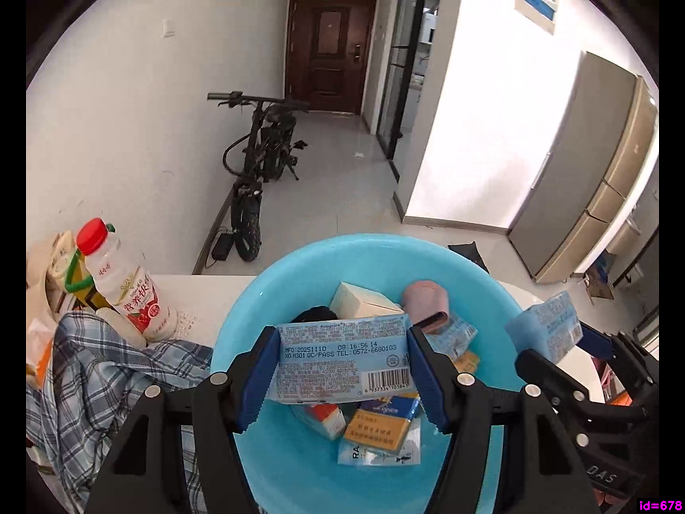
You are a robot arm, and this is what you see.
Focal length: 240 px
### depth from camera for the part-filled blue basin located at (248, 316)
18.6 centimetres

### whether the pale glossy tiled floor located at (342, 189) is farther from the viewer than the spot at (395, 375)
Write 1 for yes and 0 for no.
1

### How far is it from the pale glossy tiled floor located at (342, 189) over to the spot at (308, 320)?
171.5 centimetres

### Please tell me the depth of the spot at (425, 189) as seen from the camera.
141.7 centimetres

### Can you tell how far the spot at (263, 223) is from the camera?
149.2 centimetres

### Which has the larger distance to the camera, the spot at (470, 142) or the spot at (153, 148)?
the spot at (470, 142)

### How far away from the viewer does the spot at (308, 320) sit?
22.6 centimetres

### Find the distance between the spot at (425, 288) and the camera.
27.1 centimetres

